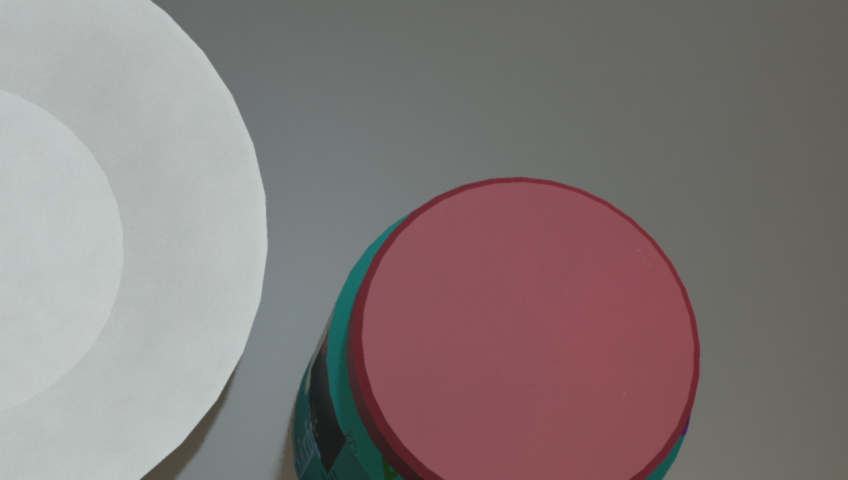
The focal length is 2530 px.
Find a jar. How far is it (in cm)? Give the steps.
Location: (502, 346)
Edge pixels: (324, 328), (696, 328)
Size in the image = 696 - 324 = 372 px
True size: about 8.7 cm
Distance = focal length * true size / size in the image = 2530 * 8.7 / 372 = 59.2 cm
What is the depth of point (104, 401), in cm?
65.2
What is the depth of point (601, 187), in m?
0.705
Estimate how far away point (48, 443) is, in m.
0.645
